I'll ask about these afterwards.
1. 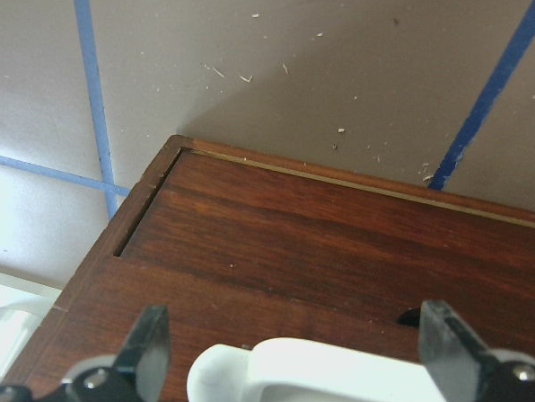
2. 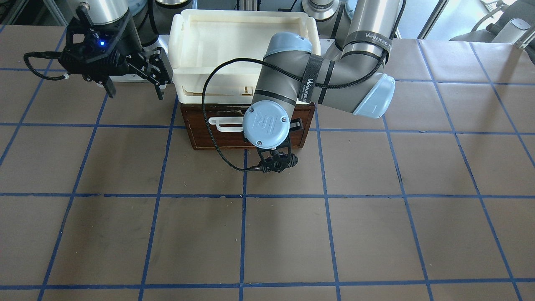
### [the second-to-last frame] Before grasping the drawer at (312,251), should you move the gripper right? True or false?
true

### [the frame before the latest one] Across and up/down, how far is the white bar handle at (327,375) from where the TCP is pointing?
right by 1.7 cm, then down by 4.3 cm

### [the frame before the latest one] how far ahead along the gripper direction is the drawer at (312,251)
7.4 cm

